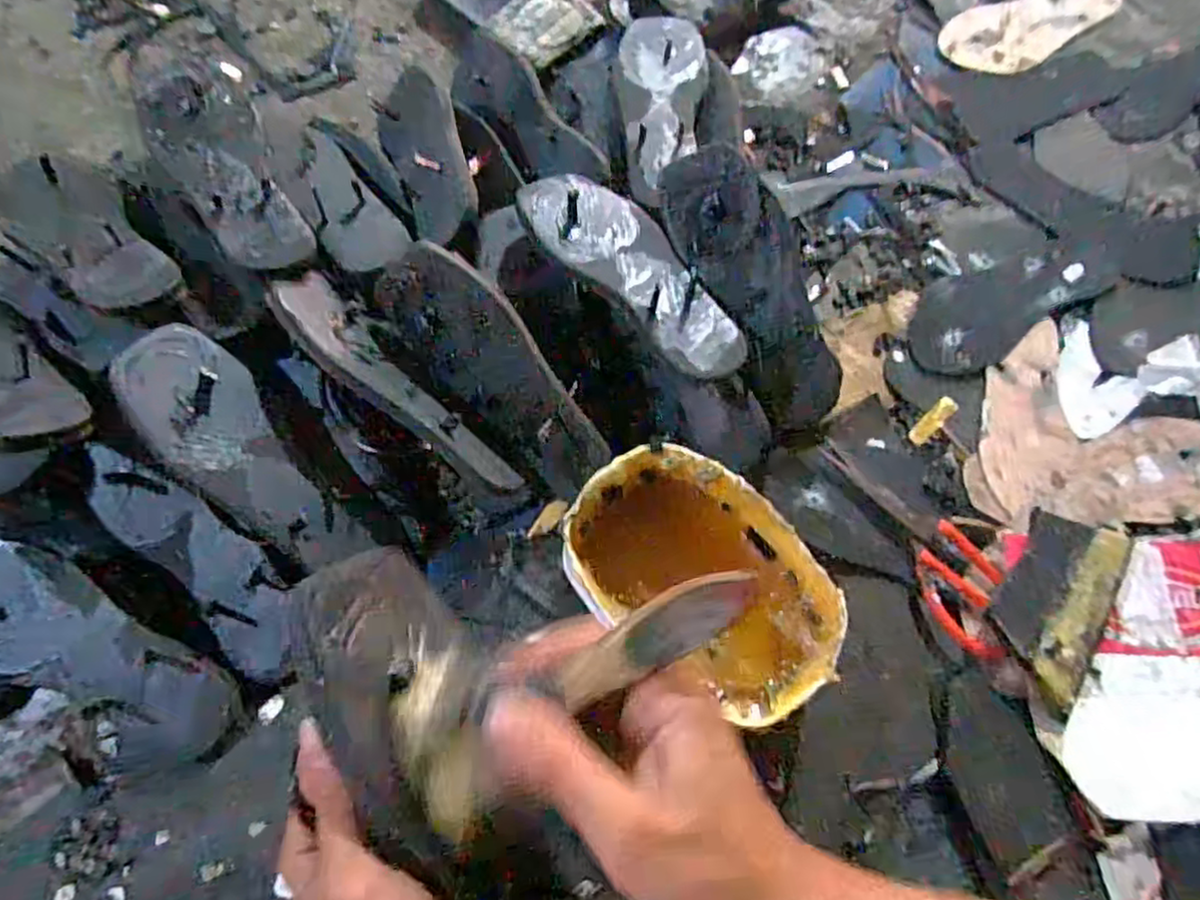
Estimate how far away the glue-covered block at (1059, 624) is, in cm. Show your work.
Edges: (1124, 534), (1051, 710)
True size ≈ 14.6 cm
Size in the image = sqrt((1124 - 1051)^2 + (710 - 534)^2) = 191 px
Focal length ≈ 690 px
Depth = focal length * true size / size in the image = 690 * 14.6 / 191 = 52.7 cm
